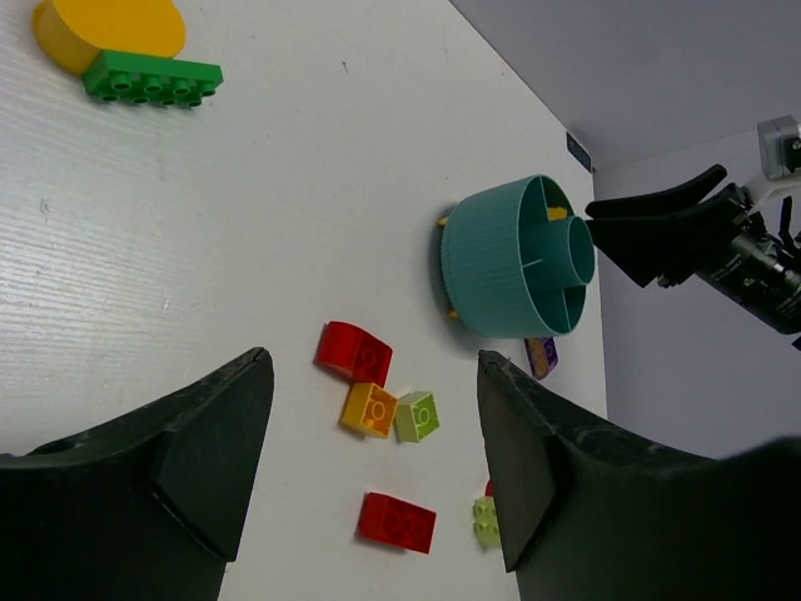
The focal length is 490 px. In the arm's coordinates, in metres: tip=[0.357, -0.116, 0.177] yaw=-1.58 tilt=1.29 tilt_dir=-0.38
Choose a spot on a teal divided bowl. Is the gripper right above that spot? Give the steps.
Teal divided bowl: at (518, 268)
Spot straight below the gripper: (132, 383)
Gap right in the picture ~ 0.246 m
Gap up in the picture ~ 0.101 m
Picture right, in the arm's axes = (cos(yaw), sin(yaw)) = (cos(-1.58), sin(-1.58)) = (-0.009, -1.000)
Picture up, in the arm's axes = (-sin(yaw), cos(yaw)) = (1.000, -0.009)
Move = gap right * picture right + gap up * picture up = 0.246 * (-0.009, -1.000) + 0.101 * (1.000, -0.009) = (0.099, -0.247) m
Target = tip + move = (0.357, -0.116) + (0.099, -0.247) = (0.456, -0.363) m
Length of the move = sqrt(0.099**2 + (-0.247)**2) = 0.266 m
Lined up (within 0.02 m)? 0.266 >= 0.02, so no
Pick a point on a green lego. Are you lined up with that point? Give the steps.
Green lego: at (138, 78)
Spot straight below the gripper: (132, 383)
Gap right in the picture ~ -0.028 m
Gap up in the picture ~ 0.150 m
Picture right, in the arm's axes = (cos(yaw), sin(yaw)) = (cos(-1.58), sin(-1.58)) = (-0.009, -1.000)
Picture up, in the arm's axes = (-sin(yaw), cos(yaw)) = (1.000, -0.009)
Move = gap right * picture right + gap up * picture up = -0.028 * (-0.009, -1.000) + 0.150 * (1.000, -0.009) = (0.150, 0.027) m
Target = tip + move = (0.357, -0.116) + (0.150, 0.027) = (0.507, -0.089) m
Length of the move = sqrt(0.150**2 + 0.027**2) = 0.152 m
Lined up (within 0.02 m)? 0.152 >= 0.02, so no
